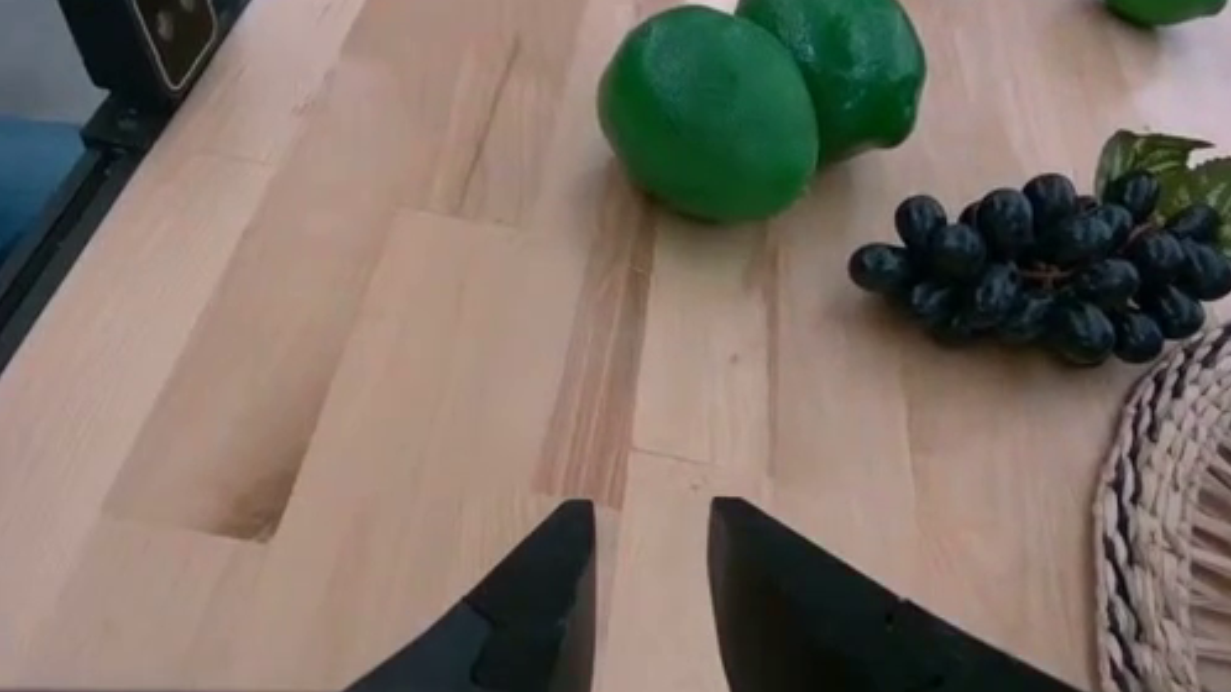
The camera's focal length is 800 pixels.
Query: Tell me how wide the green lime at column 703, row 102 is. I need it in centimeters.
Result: Approximately 6.4 cm
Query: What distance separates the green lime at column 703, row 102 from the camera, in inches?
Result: Approximately 10.3 in
